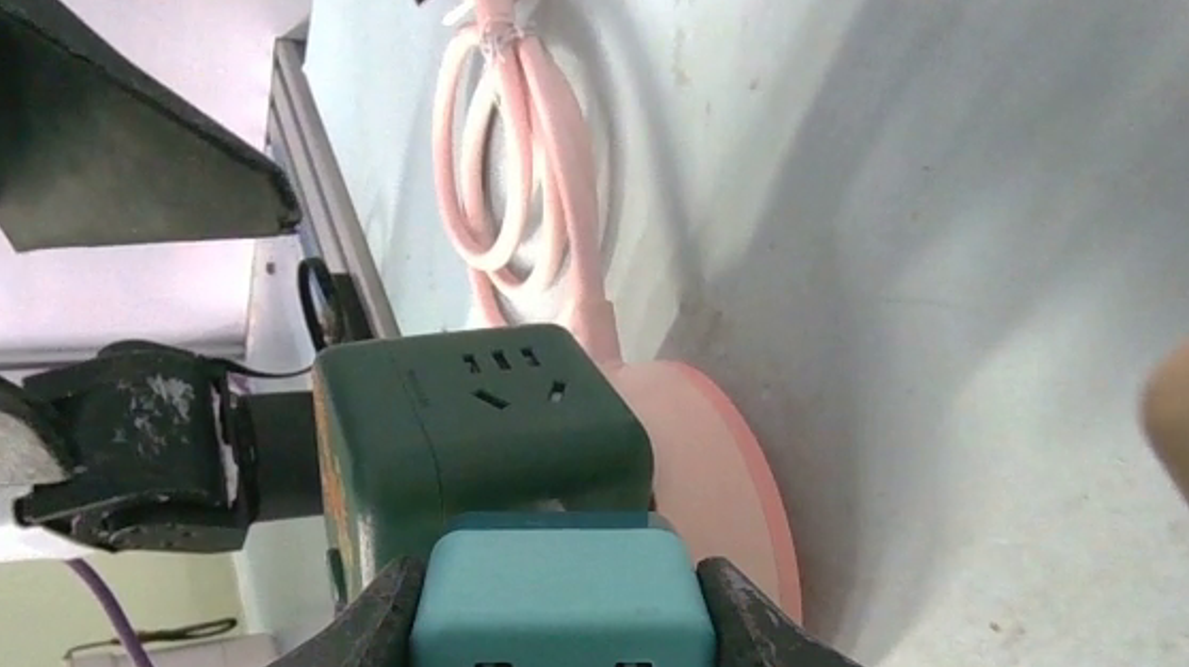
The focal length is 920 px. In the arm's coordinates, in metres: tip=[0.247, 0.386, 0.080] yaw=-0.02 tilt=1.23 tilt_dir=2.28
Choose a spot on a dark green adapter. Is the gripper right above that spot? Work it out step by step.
Dark green adapter: pixel (478, 420)
Where the gripper would land: (892, 533)
Error right in the picture ≈ -0.019 m
Error up in the picture ≈ 0.025 m
Picture right, in the arm's axes = (cos(yaw), sin(yaw)) = (cos(-0.02), sin(-0.02)) = (1.000, -0.020)
Picture up, in the arm's axes = (-sin(yaw), cos(yaw)) = (0.020, 1.000)
Move = error right · picture right + error up · picture up = -0.019 · (1.000, -0.020) + 0.025 · (0.020, 1.000) = (-0.018, 0.025) m
Target = tip + move = (0.247, 0.386) + (-0.018, 0.025) = (0.229, 0.411) m
Length of the move = √((-0.018)² + 0.025²) = 0.031 m
Lined up (within 0.02 m)? 0.031 ≥ 0.02, so no
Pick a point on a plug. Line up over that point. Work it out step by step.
Plug: pixel (559, 625)
Where the gripper would land: (892, 533)
Error right in the picture ≈ 0.034 m (measured in the arm's xy plane; from this camera angle, the point appears left of the landing spot)
Error up in the picture ≈ 0.003 m
Picture right, in the arm's axes = (cos(yaw), sin(yaw)) = (cos(-0.02), sin(-0.02)) = (1.000, -0.020)
Picture up, in the arm's axes = (-sin(yaw), cos(yaw)) = (0.020, 1.000)
Move = error right · picture right + error up · picture up = 0.034 · (1.000, -0.020) + 0.003 · (0.020, 1.000) = (0.034, 0.002) m
Target = tip + move = (0.247, 0.386) + (0.034, 0.002) = (0.281, 0.388) m
Length of the move = √(0.034² + 0.002²) = 0.034 m
Lined up before moving (within 0.02 m)? 0.034 ≥ 0.02, so no
